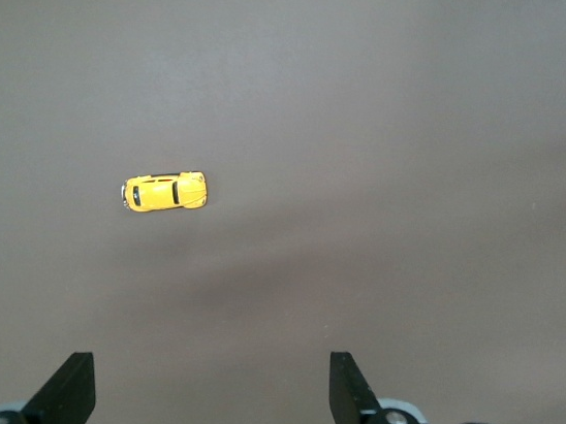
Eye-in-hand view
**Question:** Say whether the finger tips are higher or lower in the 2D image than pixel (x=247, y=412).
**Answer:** In the 2D image, the finger tips appear higher than pixel (x=247, y=412).

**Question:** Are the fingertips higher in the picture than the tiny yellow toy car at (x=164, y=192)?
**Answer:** No.

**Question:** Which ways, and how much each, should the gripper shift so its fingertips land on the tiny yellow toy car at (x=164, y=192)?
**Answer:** The gripper-frame move from the fingertips to the tiny yellow toy car at (x=164, y=192) is 8.4 cm left, 5.3 cm up and 34.7 cm forward.

